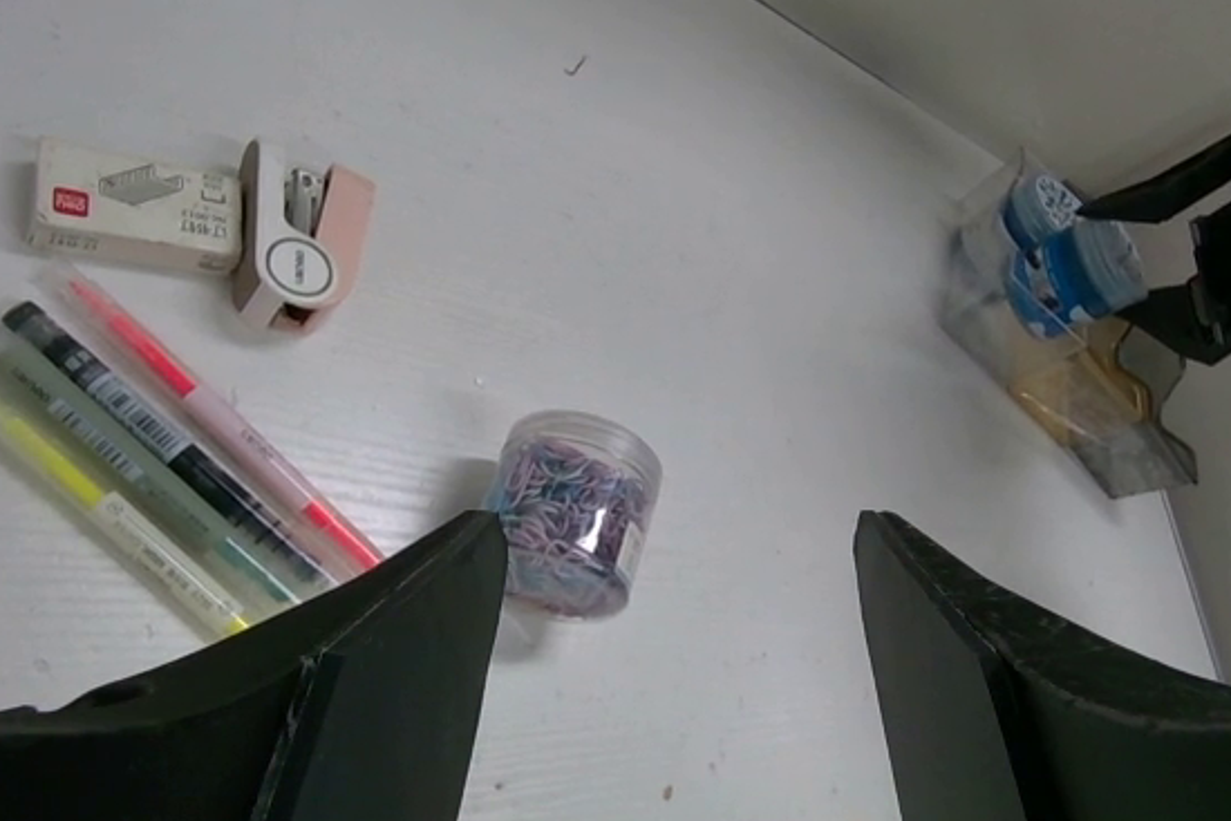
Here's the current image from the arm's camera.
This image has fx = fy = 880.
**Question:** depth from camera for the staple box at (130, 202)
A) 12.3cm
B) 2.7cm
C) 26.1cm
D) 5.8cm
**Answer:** C) 26.1cm

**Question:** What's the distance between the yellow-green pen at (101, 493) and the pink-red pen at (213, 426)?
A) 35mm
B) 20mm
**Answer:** A) 35mm

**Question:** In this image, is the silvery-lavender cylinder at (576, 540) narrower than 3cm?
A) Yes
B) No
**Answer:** B) No

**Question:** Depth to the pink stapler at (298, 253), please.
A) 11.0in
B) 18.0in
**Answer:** A) 11.0in

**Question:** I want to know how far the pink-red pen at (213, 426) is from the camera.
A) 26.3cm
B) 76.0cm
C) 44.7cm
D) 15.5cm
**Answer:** A) 26.3cm

